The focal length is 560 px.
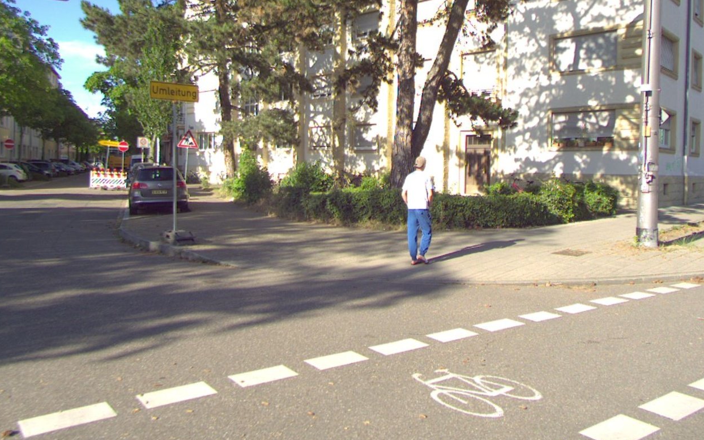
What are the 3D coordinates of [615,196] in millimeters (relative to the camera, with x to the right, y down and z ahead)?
(8651, -779, 18732)

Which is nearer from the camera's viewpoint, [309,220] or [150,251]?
[150,251]

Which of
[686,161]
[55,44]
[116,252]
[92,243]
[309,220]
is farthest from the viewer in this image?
[55,44]

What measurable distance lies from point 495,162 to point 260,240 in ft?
59.6

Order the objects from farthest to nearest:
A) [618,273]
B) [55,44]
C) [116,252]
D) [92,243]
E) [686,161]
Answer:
[55,44] > [686,161] > [92,243] > [116,252] > [618,273]

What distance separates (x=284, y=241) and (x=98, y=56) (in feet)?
69.0

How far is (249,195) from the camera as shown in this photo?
19.1 m

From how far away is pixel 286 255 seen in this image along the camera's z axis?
979 centimetres

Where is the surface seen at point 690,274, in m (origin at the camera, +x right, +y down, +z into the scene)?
(5.24, 0.80, 8.99)

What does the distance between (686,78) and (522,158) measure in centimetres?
807

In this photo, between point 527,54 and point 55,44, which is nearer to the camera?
point 527,54

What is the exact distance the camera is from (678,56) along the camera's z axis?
24.3m

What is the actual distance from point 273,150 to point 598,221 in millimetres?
26240

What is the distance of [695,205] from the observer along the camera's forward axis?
2308cm

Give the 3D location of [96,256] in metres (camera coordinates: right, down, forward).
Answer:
(-4.13, 0.56, 9.04)

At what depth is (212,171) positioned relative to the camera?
42231mm

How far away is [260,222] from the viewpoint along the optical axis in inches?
533

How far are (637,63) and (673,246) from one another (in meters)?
13.1

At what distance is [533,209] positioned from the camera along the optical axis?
568 inches

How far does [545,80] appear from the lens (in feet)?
80.0

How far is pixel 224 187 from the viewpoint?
85.9ft

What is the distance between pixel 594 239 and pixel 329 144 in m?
23.6

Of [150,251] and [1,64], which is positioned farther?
[1,64]
